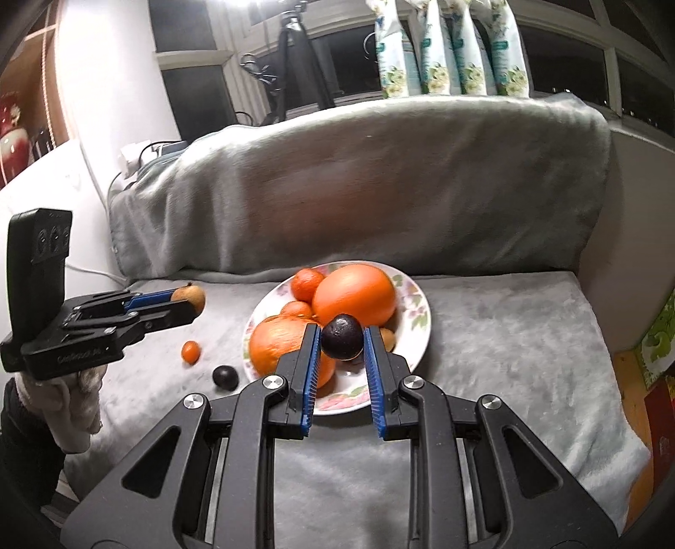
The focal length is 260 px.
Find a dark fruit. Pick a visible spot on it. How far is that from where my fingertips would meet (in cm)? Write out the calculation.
Where the fingertips would meet: pixel (341, 338), depth ~ 12.9 cm
Dark fruit: pixel (343, 334), depth ~ 12.2 cm
Ahead = object depth - fingertip depth = 12.2 - 12.9 = -0.7 cm
Right of the fingertips ~ 0.1 cm
Down from the fingertips ~ -0.4 cm
Total distance = sqrt(ahead**2 + right**2 + down**2) = sqrt((-0.7)**2 + 0.1**2 + (-0.4)**2) = 0.8 cm
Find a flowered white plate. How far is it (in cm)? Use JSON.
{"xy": [345, 393], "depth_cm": 18.3}
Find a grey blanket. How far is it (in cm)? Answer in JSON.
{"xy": [420, 186], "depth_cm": 23.2}
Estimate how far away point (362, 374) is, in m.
0.206
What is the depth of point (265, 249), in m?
0.330
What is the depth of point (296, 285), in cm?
25.7
